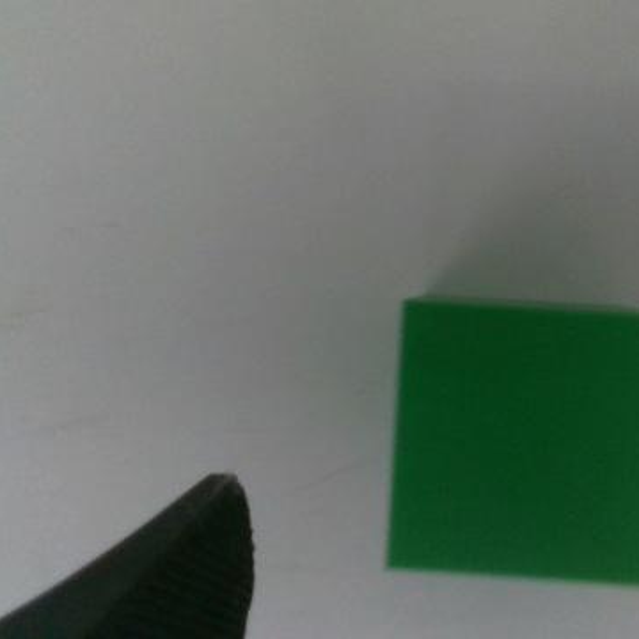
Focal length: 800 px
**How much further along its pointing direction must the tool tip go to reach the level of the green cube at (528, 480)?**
22 mm

